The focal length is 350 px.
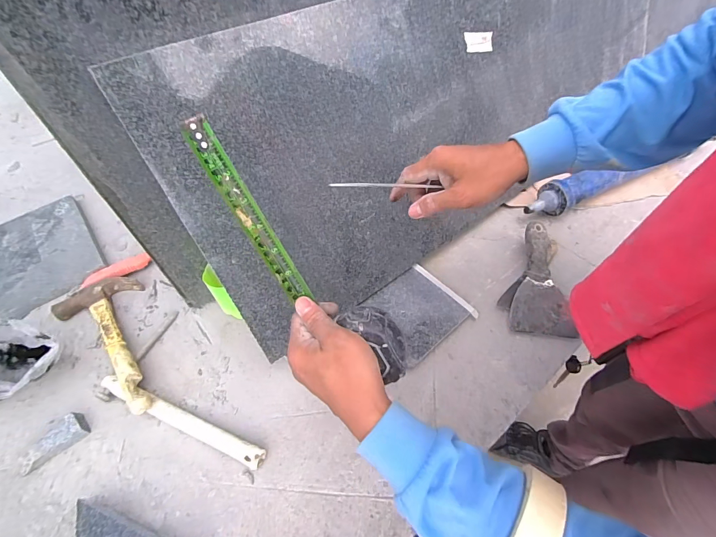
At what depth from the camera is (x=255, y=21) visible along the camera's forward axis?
0.364m

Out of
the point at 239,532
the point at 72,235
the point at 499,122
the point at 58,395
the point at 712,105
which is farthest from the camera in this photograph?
the point at 72,235

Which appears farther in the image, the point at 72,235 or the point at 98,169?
the point at 72,235

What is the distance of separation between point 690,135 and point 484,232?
32.5 cm

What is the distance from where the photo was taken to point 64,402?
491mm

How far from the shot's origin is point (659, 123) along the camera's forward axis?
1.052 ft

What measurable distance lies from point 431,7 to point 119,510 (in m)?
0.733

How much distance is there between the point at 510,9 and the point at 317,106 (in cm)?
37.5

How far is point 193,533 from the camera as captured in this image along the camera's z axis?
0.386 meters

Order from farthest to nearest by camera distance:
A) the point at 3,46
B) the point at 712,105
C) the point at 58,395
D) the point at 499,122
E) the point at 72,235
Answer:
the point at 72,235 → the point at 499,122 → the point at 58,395 → the point at 712,105 → the point at 3,46

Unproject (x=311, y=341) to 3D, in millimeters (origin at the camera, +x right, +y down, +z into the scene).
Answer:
(-42, 66, 316)

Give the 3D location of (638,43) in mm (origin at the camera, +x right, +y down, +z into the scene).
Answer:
(632, -508, 785)

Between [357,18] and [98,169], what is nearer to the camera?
[98,169]

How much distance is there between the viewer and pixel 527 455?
3.296 ft

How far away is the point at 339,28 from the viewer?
39.7 centimetres

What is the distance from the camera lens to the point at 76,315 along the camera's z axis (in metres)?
0.574

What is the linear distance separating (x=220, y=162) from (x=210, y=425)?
33.4cm

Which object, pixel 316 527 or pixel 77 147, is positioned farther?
pixel 316 527

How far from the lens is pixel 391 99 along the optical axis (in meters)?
0.462

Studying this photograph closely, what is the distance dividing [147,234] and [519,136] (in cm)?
44.7

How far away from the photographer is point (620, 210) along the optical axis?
66.0 cm

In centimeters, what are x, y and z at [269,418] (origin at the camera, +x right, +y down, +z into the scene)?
(-11.7, 19.8, 46.0)

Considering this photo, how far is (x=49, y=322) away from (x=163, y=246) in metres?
0.305
